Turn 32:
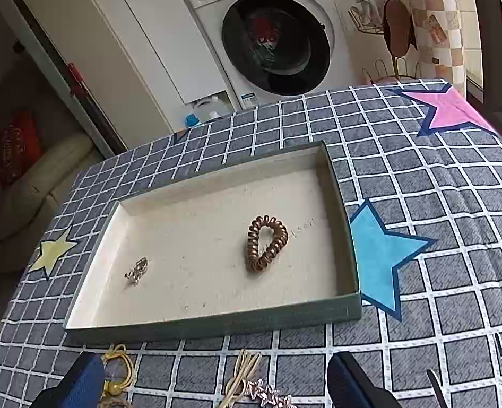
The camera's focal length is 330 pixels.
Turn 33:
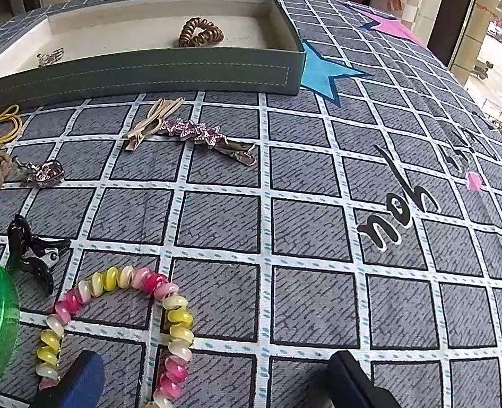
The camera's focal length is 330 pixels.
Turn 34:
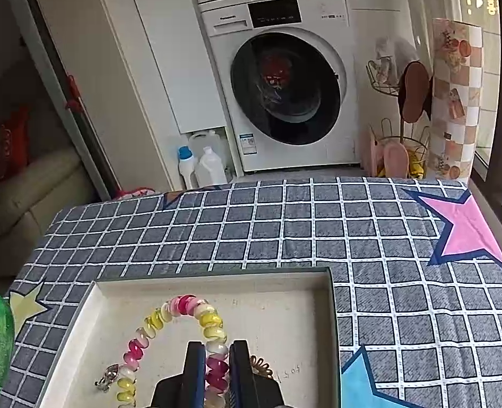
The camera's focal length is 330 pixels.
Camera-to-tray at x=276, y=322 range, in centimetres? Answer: 32 cm
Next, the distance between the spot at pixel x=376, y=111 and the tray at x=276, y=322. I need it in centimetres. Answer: 129 cm
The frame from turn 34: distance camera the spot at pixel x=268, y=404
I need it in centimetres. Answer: 7 cm
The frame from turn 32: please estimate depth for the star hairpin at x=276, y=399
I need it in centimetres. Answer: 20 cm
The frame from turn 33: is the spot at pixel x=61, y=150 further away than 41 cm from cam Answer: no
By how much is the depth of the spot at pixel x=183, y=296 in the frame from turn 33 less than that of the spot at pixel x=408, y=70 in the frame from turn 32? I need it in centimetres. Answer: 114 cm
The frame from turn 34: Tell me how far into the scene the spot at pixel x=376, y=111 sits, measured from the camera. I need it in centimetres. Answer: 135 cm
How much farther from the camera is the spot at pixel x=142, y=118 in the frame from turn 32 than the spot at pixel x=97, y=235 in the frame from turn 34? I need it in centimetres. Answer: 77 cm
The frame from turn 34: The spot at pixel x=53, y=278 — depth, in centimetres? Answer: 45 cm
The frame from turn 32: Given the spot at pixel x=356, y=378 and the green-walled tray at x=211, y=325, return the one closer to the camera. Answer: the spot at pixel x=356, y=378
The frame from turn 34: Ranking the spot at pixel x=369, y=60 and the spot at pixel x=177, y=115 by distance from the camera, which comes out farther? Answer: the spot at pixel x=177, y=115
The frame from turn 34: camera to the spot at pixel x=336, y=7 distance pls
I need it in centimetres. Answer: 113 cm
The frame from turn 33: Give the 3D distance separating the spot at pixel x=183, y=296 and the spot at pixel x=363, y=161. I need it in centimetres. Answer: 13 cm
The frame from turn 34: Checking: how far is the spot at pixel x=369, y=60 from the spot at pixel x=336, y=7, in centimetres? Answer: 26 cm
